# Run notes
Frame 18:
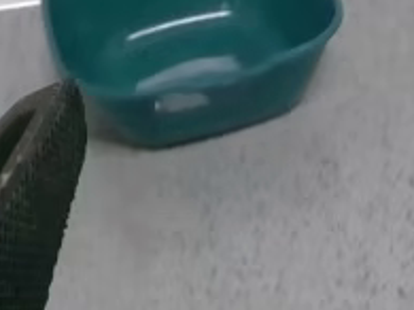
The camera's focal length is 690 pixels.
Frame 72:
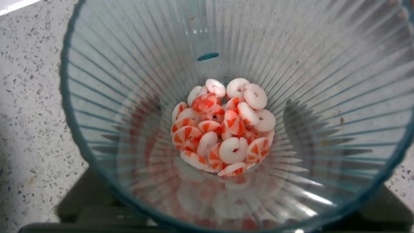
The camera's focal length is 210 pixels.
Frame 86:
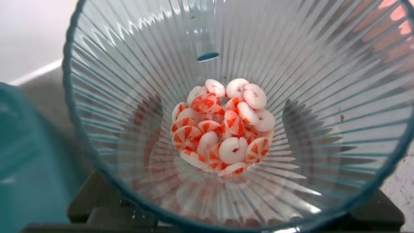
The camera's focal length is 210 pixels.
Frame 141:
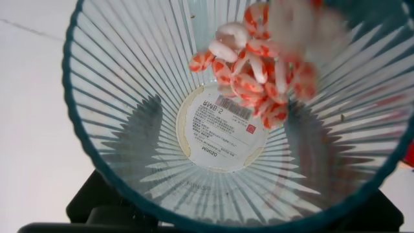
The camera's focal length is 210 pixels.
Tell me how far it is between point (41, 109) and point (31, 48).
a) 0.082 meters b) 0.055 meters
b)
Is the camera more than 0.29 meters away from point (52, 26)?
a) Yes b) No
b)
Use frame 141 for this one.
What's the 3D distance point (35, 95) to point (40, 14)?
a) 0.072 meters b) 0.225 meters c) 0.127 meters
a)
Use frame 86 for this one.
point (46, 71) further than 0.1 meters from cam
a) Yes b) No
a)
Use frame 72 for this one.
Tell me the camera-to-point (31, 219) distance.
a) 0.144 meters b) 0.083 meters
a)
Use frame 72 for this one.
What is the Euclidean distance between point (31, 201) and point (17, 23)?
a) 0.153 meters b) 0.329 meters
a)
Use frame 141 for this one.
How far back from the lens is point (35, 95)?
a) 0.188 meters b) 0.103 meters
a)
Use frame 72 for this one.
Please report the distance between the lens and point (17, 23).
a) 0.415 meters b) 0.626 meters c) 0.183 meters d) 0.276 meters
c)
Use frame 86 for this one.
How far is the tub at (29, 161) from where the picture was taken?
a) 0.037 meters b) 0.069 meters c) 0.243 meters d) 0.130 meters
c)
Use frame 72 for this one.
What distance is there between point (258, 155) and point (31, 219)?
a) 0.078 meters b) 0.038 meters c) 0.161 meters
c)
